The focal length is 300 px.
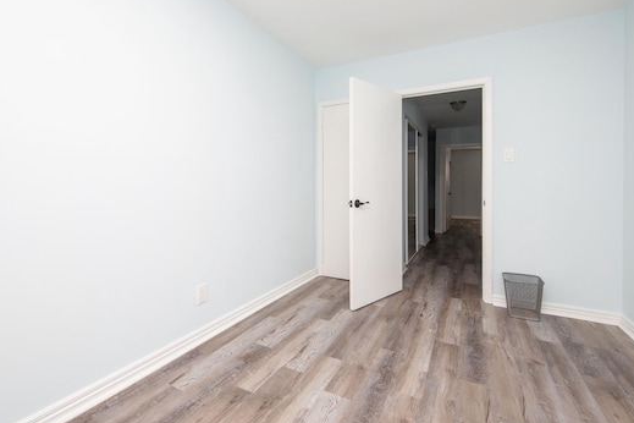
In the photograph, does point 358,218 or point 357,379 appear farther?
point 358,218

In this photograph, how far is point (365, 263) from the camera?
2663 mm

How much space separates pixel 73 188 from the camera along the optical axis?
133cm

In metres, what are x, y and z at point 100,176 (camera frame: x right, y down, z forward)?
(-1.07, -0.17, 1.43)

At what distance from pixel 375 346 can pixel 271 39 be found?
2668 mm

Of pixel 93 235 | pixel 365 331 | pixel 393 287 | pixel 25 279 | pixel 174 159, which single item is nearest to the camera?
pixel 25 279

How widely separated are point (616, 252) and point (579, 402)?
147 cm

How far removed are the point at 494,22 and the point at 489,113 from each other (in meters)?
0.71

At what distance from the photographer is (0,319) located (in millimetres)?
1126

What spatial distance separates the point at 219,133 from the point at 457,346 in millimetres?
2182

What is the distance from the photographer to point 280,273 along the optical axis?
9.34 feet

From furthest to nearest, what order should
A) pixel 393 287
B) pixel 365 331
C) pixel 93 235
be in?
pixel 393 287
pixel 365 331
pixel 93 235

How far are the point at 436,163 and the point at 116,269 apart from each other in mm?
6830

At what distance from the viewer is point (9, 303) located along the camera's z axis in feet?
3.76

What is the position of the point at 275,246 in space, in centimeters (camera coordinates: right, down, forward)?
(-39, 32, 277)

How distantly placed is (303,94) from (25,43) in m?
2.34

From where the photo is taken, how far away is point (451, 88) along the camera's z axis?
9.13 ft

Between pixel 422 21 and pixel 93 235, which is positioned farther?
pixel 422 21

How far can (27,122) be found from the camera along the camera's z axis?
1.18m

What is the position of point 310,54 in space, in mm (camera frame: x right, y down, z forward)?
(-67, -1619, 3024)

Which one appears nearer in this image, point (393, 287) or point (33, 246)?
point (33, 246)

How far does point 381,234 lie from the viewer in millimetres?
2844

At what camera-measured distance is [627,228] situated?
2232 millimetres
